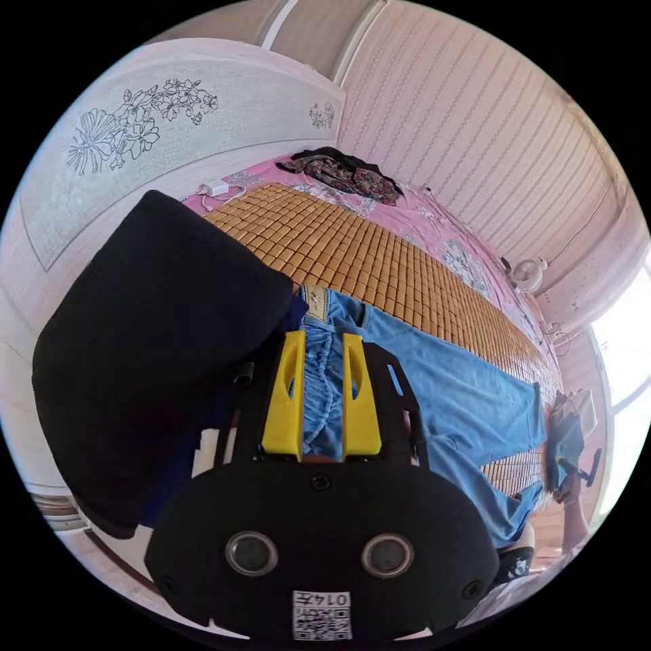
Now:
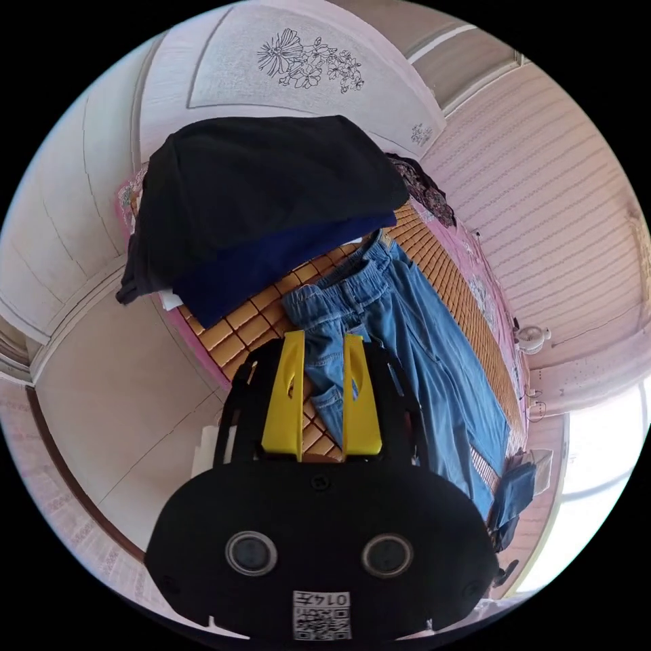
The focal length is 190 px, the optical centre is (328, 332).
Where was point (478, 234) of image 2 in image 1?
[429, 189]
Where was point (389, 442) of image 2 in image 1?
on the gripper
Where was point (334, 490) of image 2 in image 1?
on the gripper
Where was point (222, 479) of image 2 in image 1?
on the gripper
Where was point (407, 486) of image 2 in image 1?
on the gripper
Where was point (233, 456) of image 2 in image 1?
on the gripper
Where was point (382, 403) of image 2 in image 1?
on the gripper
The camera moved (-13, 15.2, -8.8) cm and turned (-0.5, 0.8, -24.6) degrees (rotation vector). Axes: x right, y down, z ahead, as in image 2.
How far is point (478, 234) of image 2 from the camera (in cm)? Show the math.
Same point in image 1: (429, 189)
Lens distortion: too large to triangulate
Depth by eye ≈ 131.8 cm
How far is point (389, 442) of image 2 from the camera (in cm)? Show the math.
Same point in image 1: it moves with the camera, so can't triangulate
Depth by eye ≈ 6.1 cm
